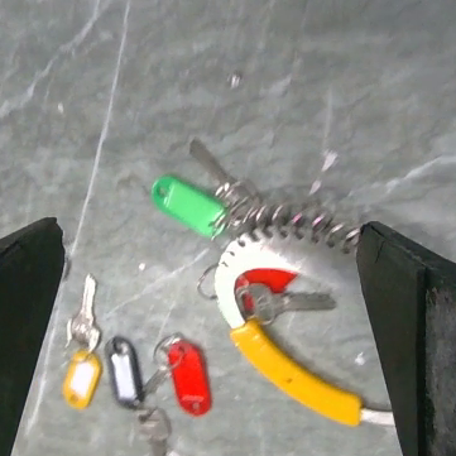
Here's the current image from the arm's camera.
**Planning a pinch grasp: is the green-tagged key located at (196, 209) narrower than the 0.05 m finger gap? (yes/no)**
Yes

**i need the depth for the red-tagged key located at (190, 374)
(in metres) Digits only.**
0.30

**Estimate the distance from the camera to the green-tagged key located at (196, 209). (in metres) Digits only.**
0.28

